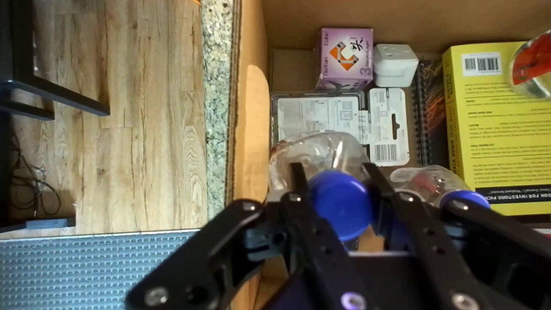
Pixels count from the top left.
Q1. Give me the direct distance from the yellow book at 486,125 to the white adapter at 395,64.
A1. 13.2 centimeters

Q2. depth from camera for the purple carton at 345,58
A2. 36.8 centimeters

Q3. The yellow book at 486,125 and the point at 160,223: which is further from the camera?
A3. the point at 160,223

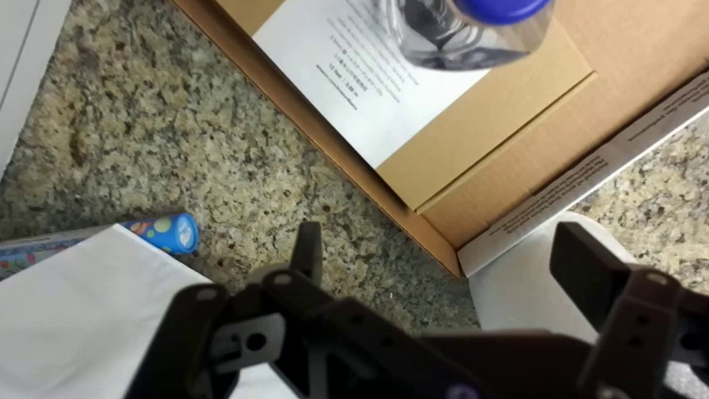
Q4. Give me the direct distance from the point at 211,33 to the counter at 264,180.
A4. 12.9 centimeters

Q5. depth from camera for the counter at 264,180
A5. 37.5 centimeters

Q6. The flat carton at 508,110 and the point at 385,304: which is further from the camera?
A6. the point at 385,304

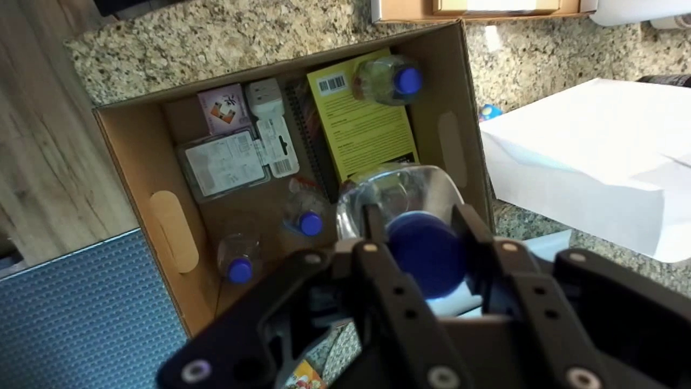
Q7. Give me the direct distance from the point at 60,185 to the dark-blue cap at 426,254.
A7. 162.8 centimeters

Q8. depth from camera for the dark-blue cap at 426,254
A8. 14.8 centimeters

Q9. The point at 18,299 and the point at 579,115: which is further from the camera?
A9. the point at 18,299

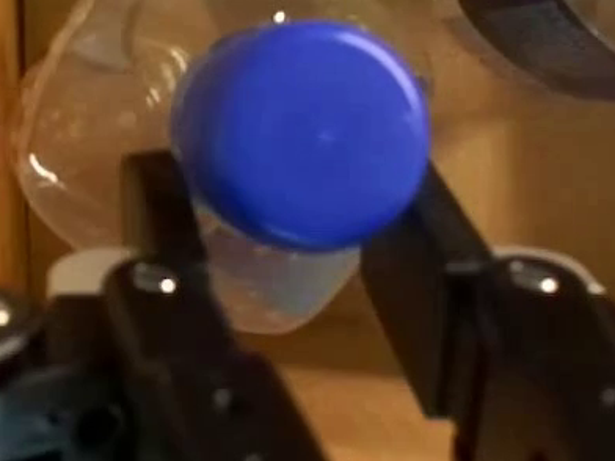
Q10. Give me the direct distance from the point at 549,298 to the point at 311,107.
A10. 4.3 centimeters

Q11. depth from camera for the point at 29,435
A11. 11.7 centimeters

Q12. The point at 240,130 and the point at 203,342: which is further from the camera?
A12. the point at 240,130

